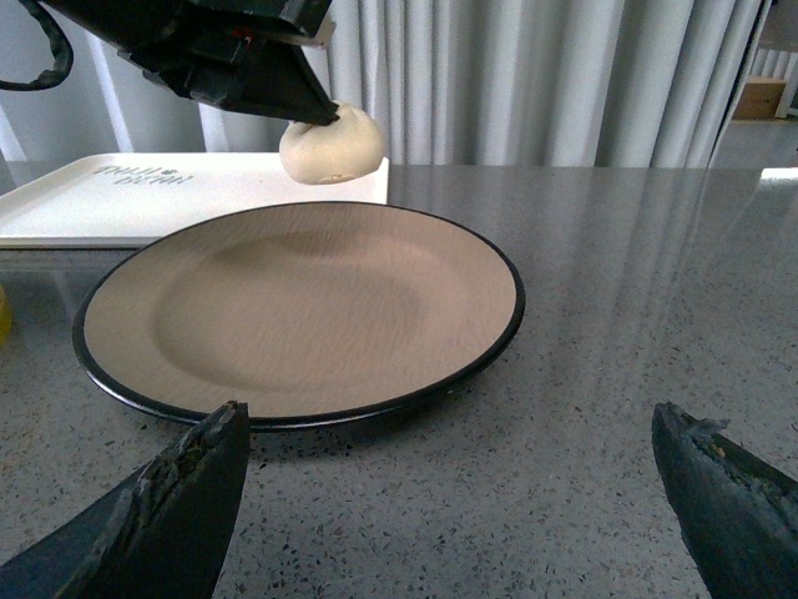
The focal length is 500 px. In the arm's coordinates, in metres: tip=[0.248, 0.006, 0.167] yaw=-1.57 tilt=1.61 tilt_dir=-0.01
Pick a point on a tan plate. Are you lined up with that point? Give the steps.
Tan plate: at (319, 312)
Where the gripper would land if lowered straight down: below the picture
Gap right in the picture ≈ -0.057 m
Gap up in the picture ≈ 0.183 m
Picture right, in the arm's axes = (cos(yaw), sin(yaw)) = (cos(-1.57), sin(-1.57)) = (0.001, -1.000)
Picture up, in the arm's axes = (-sin(yaw), cos(yaw)) = (1.000, 0.001)
Move = gap right * picture right + gap up * picture up = -0.057 * (0.001, -1.000) + 0.183 * (1.000, 0.001) = (0.183, 0.057) m
Target = tip + move = (0.248, 0.006) + (0.183, 0.057) = (0.431, 0.063) m
Length of the move = sqrt(0.183^2 + 0.057^2) = 0.192 m
Lined up (within 0.02 m)? 0.192 >= 0.02, so no
